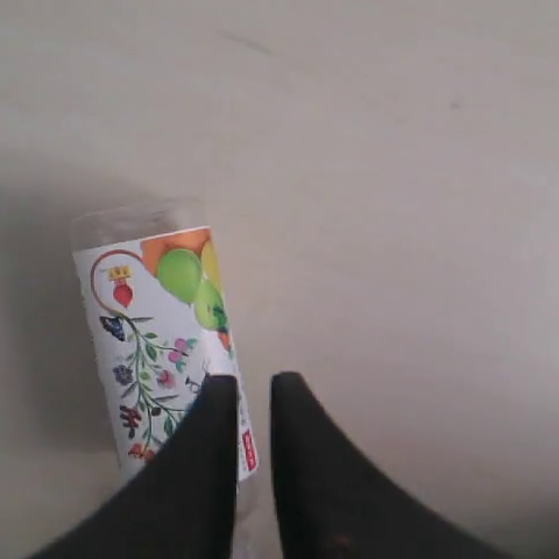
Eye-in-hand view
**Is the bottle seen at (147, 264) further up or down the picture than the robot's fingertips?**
Up.

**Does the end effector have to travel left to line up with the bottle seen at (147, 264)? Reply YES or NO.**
YES.

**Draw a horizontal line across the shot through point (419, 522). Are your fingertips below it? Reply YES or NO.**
NO.

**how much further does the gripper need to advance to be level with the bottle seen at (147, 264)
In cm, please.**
12.7

